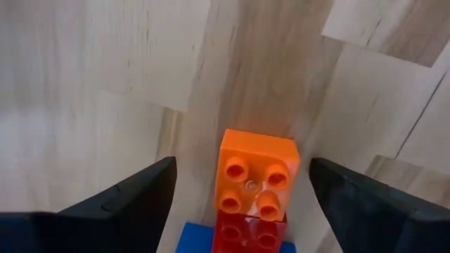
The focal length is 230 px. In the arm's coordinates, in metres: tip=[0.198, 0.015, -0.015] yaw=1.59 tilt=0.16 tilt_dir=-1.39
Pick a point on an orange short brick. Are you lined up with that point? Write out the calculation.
Orange short brick: pixel (256, 172)
Where the gripper would land: (247, 168)
Gap right in the image ≈ 0.005 m
Gap up in the image ≈ 0.009 m
Image right, in the arm's axes = (cos(yaw), sin(yaw)) = (cos(1.59), sin(1.59)) = (-0.019, 1.000)
Image up, in the arm's axes = (-sin(yaw), cos(yaw)) = (-1.000, -0.019)
Move = gap right × image right + gap up × image up = 0.005 × (-0.019, 1.000) + 0.009 × (-1.000, -0.019) = (-0.009, 0.005) m
Target = tip + move = (0.198, 0.015) + (-0.009, 0.005) = (0.189, 0.020) m
Length of the move = √((-0.009)² + 0.005²) = 0.010 m
Lined up (within 0.02 m)? 0.010 < 0.02, so yes
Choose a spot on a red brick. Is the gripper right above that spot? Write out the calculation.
Red brick: pixel (250, 232)
Where the gripper would land: (247, 168)
Gap right in the image ≈ 0.004 m
Gap up in the image ≈ -0.023 m
Image right, in the arm's axes = (cos(yaw), sin(yaw)) = (cos(1.59), sin(1.59)) = (-0.019, 1.000)
Image up, in the arm's axes = (-sin(yaw), cos(yaw)) = (-1.000, -0.019)
Move = gap right × image right + gap up × image up = 0.004 × (-0.019, 1.000) + (-0.023) × (-1.000, -0.019) = (0.023, 0.004) m
Target = tip + move = (0.198, 0.015) + (0.023, 0.004) = (0.221, 0.019) m
Length of the move = √(0.023² + 0.004²) = 0.023 m
Lined up (within 0.02 m)? 0.023 ≥ 0.02, so no
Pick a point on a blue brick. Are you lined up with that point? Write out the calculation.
Blue brick: pixel (193, 239)
Where the gripper would land: (247, 168)
Gap right in the image ≈ -0.027 m
Gap up in the image ≈ -0.043 m
Image right, in the arm's axes = (cos(yaw), sin(yaw)) = (cos(1.59), sin(1.59)) = (-0.019, 1.000)
Image up, in the arm's axes = (-sin(yaw), cos(yaw)) = (-1.000, -0.019)
Move = gap right × image right + gap up × image up = -0.027 × (-0.019, 1.000) + (-0.043) × (-1.000, -0.019) = (0.044, -0.026) m
Target = tip + move = (0.198, 0.015) + (0.044, -0.026) = (0.242, -0.011) m
Length of the move = √(0.044² + (-0.026)²) = 0.051 m
Lined up (within 0.02 m)? 0.051 ≥ 0.02, so no
